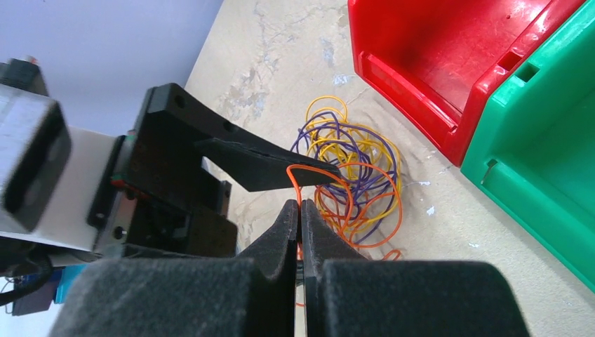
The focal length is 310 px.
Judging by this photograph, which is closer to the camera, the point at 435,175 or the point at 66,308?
the point at 66,308

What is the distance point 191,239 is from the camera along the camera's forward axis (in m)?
0.174

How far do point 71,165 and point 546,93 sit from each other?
21.6 cm

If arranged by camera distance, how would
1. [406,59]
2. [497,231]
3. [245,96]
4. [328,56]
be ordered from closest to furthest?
[497,231] < [406,59] < [328,56] < [245,96]

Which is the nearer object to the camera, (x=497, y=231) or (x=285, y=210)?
(x=285, y=210)

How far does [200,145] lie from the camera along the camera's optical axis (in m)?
0.183

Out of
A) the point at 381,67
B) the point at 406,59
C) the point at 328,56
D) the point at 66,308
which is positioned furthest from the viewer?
the point at 328,56

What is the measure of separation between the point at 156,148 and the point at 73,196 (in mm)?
45

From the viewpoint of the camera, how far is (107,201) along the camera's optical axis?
5.72 inches

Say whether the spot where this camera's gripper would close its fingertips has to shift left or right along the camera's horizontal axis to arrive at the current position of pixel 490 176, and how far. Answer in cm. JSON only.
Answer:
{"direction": "right", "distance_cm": 10.6}

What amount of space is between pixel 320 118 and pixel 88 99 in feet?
1.676

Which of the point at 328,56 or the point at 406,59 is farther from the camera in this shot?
the point at 328,56

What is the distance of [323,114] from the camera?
0.318m

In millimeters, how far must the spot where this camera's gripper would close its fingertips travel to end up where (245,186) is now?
88

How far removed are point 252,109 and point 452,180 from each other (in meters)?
0.279

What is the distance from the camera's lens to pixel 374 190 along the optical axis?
0.880ft

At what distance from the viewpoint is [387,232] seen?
25.6 cm

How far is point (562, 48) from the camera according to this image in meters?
0.121

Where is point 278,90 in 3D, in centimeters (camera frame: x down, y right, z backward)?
(-10.3, -3.1, -37.9)

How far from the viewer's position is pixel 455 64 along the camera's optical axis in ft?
0.742

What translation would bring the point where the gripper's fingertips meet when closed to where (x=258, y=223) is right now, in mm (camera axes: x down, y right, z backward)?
(48, -55, -234)

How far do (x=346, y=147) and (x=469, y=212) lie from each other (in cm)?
11.4

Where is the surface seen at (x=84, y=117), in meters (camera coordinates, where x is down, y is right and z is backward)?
(-0.112, -0.437, -0.603)

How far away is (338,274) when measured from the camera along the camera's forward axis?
0.108 ft

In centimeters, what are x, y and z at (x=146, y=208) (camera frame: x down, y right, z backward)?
(1.9, -8.3, -16.1)

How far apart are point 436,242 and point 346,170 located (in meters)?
0.100

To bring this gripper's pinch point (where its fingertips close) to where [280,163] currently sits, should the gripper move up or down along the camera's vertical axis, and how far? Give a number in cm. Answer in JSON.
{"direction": "up", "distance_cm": 2.1}
